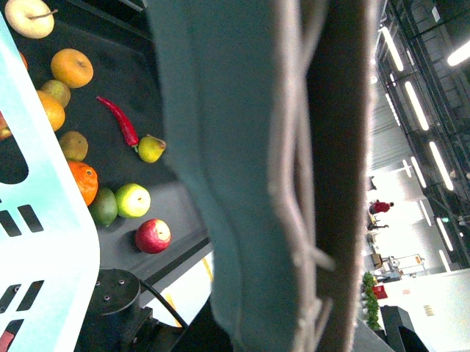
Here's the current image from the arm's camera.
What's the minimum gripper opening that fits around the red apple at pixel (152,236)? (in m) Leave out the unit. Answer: 0.080
